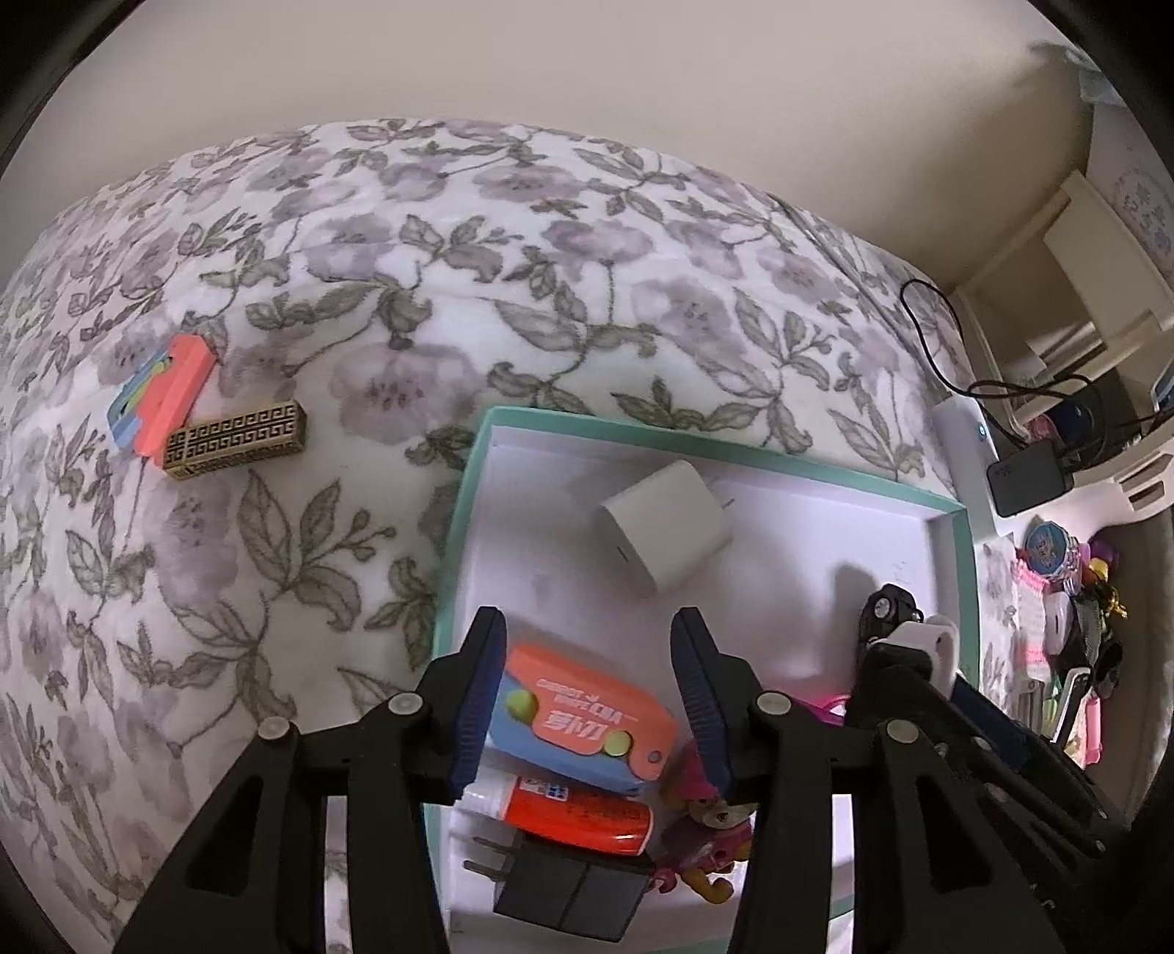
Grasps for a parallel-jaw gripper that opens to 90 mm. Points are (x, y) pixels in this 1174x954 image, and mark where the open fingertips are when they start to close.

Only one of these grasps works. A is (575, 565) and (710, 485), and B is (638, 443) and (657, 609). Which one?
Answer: A

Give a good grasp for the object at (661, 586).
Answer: [[589, 594], [718, 495]]

